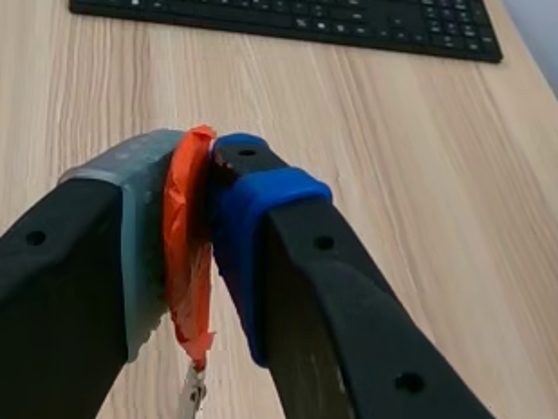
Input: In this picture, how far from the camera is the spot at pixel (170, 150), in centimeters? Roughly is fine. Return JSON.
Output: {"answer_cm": 12}
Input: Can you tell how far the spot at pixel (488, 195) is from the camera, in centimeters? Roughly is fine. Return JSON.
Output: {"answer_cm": 58}
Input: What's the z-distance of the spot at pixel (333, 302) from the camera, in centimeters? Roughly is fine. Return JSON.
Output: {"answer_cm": 8}
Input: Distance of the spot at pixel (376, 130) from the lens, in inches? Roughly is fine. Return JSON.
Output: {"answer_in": 23}
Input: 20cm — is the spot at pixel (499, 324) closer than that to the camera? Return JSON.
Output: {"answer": false}
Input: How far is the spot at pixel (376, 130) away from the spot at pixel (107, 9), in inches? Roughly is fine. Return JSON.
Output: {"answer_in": 10}
